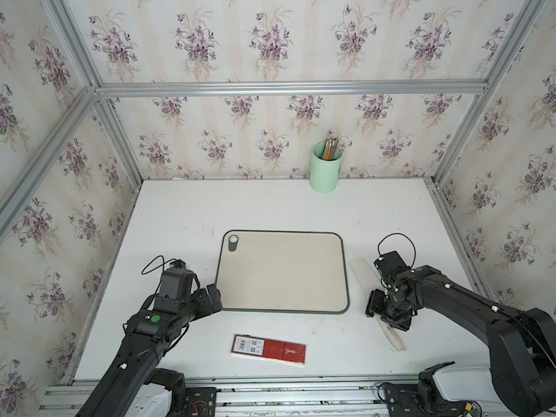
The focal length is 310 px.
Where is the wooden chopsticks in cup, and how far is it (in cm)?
(330, 144), 110.6 cm
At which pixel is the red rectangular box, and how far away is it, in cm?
(283, 350), 81.2 cm
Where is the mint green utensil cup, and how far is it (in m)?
(324, 173), 1.140 m
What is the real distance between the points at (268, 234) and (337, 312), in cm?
32.9
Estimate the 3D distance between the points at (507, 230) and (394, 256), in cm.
44.6
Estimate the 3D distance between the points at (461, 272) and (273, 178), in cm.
72.9
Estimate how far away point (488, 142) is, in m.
1.014
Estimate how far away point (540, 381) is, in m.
0.425
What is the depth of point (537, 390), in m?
0.422
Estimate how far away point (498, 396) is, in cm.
46.8
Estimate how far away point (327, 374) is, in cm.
80.2
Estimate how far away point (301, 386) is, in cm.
78.8
